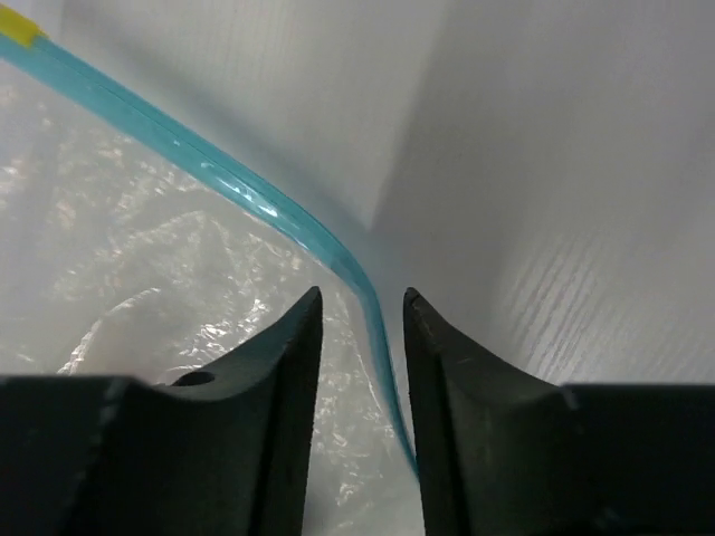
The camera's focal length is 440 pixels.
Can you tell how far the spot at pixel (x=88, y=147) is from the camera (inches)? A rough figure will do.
The camera is 7 in from the spot at pixel (x=88, y=147).
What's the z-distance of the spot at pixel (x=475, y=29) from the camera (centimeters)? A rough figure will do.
About 14 cm from the camera.
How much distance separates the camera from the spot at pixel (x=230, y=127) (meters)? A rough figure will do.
About 0.17 m from the camera.
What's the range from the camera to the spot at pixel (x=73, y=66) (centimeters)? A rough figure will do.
That's 18 cm.
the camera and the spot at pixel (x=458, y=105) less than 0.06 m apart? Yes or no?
No
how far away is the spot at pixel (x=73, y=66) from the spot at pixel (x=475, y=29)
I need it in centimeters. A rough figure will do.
Somewhere around 16 cm.
